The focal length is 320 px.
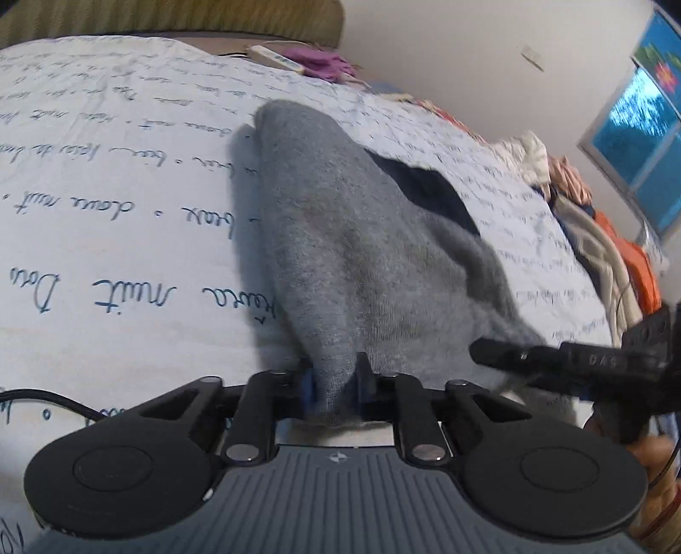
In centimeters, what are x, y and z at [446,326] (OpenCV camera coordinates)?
(7.0, 2.5, 19.4)

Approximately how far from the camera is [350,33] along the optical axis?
1617 mm

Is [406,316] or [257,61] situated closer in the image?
[406,316]

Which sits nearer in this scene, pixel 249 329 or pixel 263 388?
pixel 263 388

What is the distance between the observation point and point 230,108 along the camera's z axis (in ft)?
1.019

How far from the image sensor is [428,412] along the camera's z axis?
0.078 metres

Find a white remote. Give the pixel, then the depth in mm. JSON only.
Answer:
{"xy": [272, 57], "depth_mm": 693}

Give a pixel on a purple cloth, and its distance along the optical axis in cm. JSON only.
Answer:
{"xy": [320, 62], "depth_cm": 78.0}

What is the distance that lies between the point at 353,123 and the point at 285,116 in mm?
270

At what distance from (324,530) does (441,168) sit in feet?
1.826

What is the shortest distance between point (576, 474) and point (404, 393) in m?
0.057

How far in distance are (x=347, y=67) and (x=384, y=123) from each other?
48.0 centimetres

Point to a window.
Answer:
(648,140)

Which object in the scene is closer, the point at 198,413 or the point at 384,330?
the point at 198,413

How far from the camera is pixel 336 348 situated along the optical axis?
130mm

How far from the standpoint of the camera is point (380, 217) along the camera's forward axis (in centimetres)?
19.2

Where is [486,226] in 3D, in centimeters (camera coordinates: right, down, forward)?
(21.4, -8.6, 41.2)

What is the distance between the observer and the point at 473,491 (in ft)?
0.156

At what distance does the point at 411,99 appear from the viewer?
127.8cm

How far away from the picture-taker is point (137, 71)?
0.289 meters
